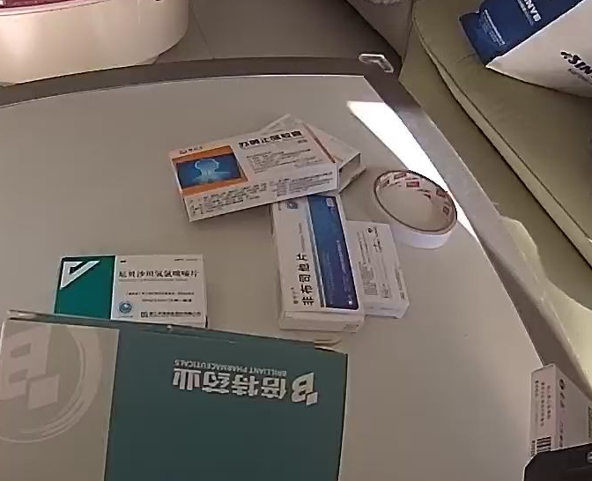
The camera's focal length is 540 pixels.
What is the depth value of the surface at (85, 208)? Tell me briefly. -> The camera depth at the surface at (85, 208) is 15.9 inches.
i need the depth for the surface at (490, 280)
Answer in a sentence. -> The range from the camera to the surface at (490, 280) is 15.2 inches.
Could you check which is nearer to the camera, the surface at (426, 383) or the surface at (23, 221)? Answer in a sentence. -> Comparing the surface at (426, 383) with the surface at (23, 221), the nearer to the camera is the surface at (426, 383).
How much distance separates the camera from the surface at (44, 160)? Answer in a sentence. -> Seen from the camera, the surface at (44, 160) lies at a depth of 17.5 inches.
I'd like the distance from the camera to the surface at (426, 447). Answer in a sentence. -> Relative to the camera, the surface at (426, 447) sits at a depth of 11.2 inches.
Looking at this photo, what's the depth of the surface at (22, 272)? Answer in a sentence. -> The camera is separated from the surface at (22, 272) by 14.0 inches.
